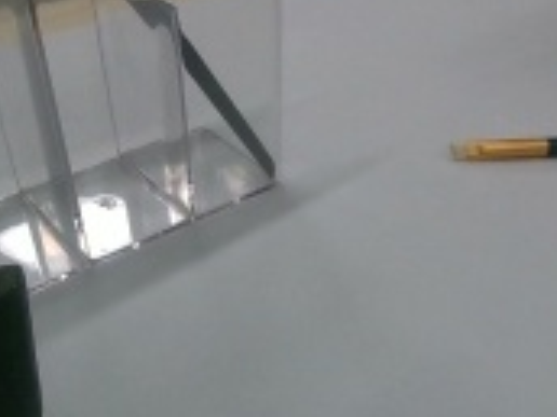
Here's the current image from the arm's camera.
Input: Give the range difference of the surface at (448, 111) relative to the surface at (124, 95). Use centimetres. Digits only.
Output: 11.6
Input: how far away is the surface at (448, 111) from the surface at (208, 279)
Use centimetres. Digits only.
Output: 15.5
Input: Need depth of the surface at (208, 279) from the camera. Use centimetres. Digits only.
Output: 23.6
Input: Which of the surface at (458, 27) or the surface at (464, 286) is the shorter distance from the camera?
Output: surface at (464, 286)
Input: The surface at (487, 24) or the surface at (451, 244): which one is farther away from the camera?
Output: surface at (487, 24)
